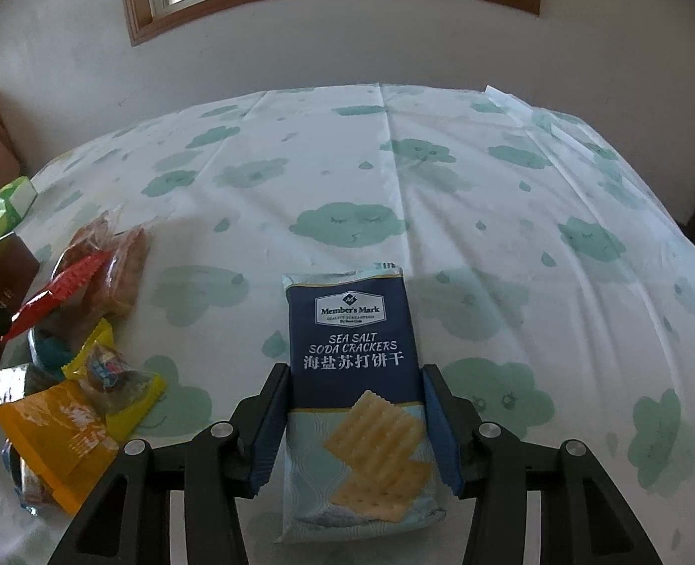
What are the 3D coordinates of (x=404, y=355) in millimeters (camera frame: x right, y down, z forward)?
(22, 28, 114)

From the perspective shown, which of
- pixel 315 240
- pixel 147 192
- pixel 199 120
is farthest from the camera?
pixel 199 120

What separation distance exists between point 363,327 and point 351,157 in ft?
0.578

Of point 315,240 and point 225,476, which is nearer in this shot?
point 225,476

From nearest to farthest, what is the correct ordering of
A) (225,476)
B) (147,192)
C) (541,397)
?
(225,476) < (541,397) < (147,192)

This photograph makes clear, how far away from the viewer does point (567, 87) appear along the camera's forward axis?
0.767m

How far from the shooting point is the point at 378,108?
1.072 feet

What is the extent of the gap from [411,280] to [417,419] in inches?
3.19

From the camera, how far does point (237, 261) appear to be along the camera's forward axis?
0.580 feet

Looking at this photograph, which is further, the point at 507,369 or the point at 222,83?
the point at 222,83

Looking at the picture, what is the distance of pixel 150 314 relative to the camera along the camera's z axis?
6.10 inches

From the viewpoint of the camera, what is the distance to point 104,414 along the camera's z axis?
0.337 feet

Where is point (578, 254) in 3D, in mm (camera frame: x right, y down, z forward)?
(160, -21, 167)

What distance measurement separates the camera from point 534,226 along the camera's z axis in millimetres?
185

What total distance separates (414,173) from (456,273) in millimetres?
104

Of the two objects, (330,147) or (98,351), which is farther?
(330,147)

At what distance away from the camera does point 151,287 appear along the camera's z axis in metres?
0.168

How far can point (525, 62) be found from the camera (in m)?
0.748

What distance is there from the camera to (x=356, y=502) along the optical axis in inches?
3.12

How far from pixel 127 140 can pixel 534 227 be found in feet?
1.910

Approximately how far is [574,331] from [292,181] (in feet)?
0.722

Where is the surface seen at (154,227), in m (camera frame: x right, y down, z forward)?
(-0.154, -0.045, 0.207)

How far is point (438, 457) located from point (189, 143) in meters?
0.389
